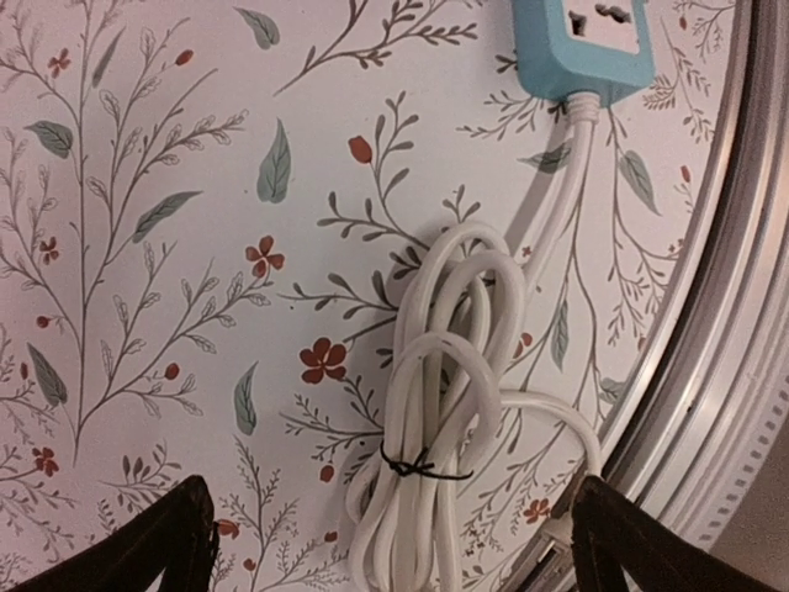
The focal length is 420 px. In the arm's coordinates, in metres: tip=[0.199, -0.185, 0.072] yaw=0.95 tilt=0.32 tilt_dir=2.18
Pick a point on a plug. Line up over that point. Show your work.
Plug: pixel (576, 46)
Where the gripper would land: (372, 398)
Gap right in the image ≈ 0.071 m
Gap up in the image ≈ 0.134 m
Image right, in the arm's axes = (cos(yaw), sin(yaw)) = (cos(0.95), sin(0.95)) = (0.582, 0.813)
Image up, in the arm's axes = (-sin(yaw), cos(yaw)) = (-0.813, 0.582)
Move = gap right × image right + gap up × image up = 0.071 × (0.582, 0.813) + 0.134 × (-0.813, 0.582) = (-0.068, 0.136) m
Target = tip + move = (0.199, -0.185) + (-0.068, 0.136) = (0.131, -0.049) m
Length of the move = √((-0.068)² + 0.136²) = 0.152 m
Lined up already (within 0.02 m)? 0.152 ≥ 0.02, so no
